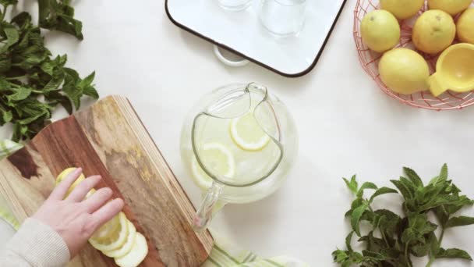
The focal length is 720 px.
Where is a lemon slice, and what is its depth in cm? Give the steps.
Pixel: (217, 159)
Edge pixels: (203, 147), (234, 173)
Size in the image = √((234 - 203)² + (173 - 147)²) = 40 px
True size ≈ 5.9 cm
Depth = focal length × true size / size in the image = 720 × 5.9 / 40 = 106.2 cm
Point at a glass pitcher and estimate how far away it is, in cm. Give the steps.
Pixel: (237, 147)
Edge pixels: (199, 229), (263, 87)
Size in the image = √((263 - 199)² + (229 - 87)²) = 156 px
True size ≈ 22.7 cm
Depth = focal length × true size / size in the image = 720 × 22.7 / 156 = 104.8 cm
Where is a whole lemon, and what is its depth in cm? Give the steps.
Pixel: (404, 71)
Edge pixels: (380, 59), (427, 83)
Size in the image = √((427 - 380)² + (83 - 59)²) = 53 px
True size ≈ 8.1 cm
Depth = focal length × true size / size in the image = 720 × 8.1 / 53 = 110.0 cm
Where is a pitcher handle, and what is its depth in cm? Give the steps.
Pixel: (206, 208)
Edge pixels: (196, 231), (218, 183)
Size in the image = √((218 - 196)² + (231 - 183)²) = 53 px
True size ≈ 7.5 cm
Depth = focal length × true size / size in the image = 720 × 7.5 / 53 = 101.9 cm
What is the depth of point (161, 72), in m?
1.229
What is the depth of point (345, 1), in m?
1.175
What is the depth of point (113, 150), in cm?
114.0
